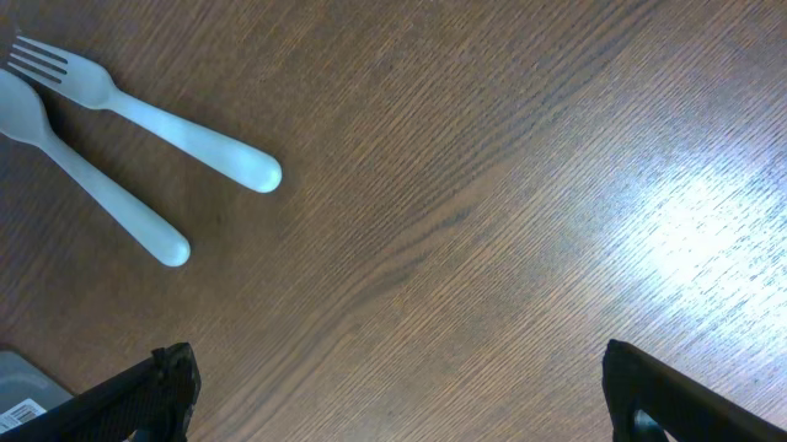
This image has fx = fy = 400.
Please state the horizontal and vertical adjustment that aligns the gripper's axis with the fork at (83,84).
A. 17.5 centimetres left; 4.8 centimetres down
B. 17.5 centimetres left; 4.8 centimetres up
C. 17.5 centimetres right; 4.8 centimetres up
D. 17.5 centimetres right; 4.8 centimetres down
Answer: B
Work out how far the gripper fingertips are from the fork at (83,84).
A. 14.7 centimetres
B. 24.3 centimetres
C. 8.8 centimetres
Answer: B
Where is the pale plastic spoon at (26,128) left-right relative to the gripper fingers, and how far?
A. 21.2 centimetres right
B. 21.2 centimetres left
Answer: B
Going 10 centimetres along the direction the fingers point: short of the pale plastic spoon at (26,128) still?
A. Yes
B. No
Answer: A
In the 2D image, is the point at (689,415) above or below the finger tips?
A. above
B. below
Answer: B
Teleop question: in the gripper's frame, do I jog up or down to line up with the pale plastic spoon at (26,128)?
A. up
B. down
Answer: A
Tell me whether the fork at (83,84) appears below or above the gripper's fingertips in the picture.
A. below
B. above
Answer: B
